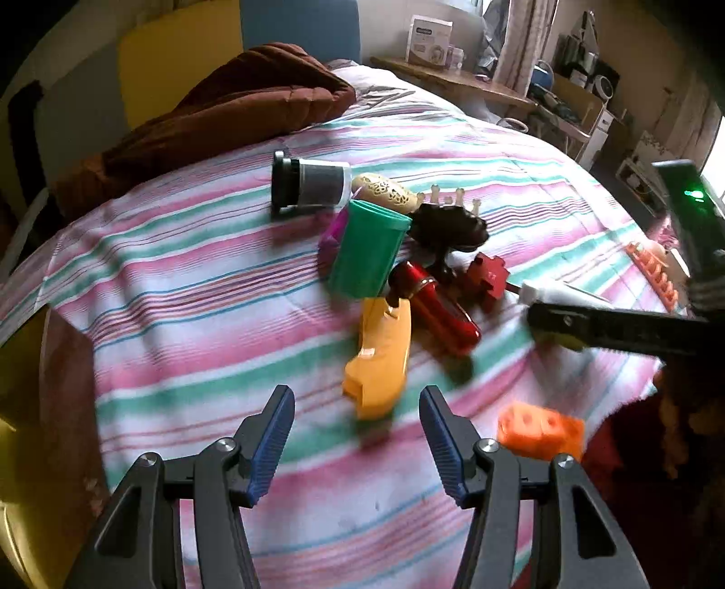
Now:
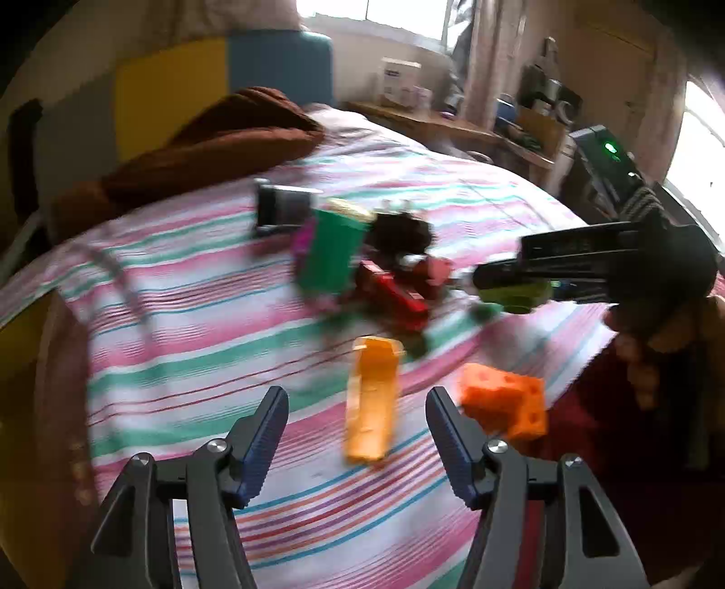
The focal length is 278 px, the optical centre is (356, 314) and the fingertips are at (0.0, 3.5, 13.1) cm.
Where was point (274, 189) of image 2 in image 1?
[297, 163]
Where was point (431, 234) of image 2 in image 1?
[486, 230]
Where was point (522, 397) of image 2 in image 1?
[563, 442]
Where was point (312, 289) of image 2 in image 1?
[342, 295]
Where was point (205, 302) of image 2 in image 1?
[216, 308]
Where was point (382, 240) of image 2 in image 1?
[427, 235]
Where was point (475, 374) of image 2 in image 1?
[520, 416]
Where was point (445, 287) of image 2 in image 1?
[498, 296]
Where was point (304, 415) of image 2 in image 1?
[331, 455]
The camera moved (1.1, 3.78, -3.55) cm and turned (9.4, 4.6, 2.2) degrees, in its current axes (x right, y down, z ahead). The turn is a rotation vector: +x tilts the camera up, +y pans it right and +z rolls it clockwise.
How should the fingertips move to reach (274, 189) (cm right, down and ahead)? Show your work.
Match in image 1: (297, 163)
Lens distortion: significant, but it mostly cancels in the depth
Without the rotation = (297, 163) rotated by (-9.4, -4.6, -2.2) degrees = (274, 218)
Shift in y = 218 − 189 = 29 px
Pixels from centre = 218 − 314 = -96 px
Depth = (focal length × move down − pixels from centre × move ahead) ÷ shift = (278 × 3.78 − (-96) × (-3.55)) ÷ 29 = (1050.84 − 340.8) ÷ 29 = 710.04 ÷ 29 = 24.5 cm
Right of the camera ≈ -8.0 cm
Down from the camera ≈ -12.4 cm
From the fingertips = (right, down, depth) − fingertips = (-8.0, -12.4, 24.5) − (0.0, 3.5, 13.1) = (-8.0, -15.9, 11.4) cm
Between the fingers? no
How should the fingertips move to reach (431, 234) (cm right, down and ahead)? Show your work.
Match in image 1: (486, 230)
Lens distortion: too large to triangulate
Depth ≈ 23.7 cm
Right of the camera ≈ 6.7 cm
Down from the camera ≈ -7.2 cm
From the fingertips = (right, down, depth) − fingertips = (6.7, -7.2, 23.7) − (0.0, 3.5, 13.1) = (6.7, -10.7, 10.6) cm
Between the fingers? no
